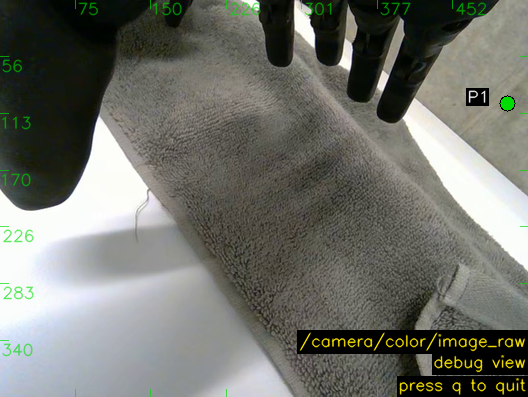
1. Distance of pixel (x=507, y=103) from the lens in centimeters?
58.0 cm
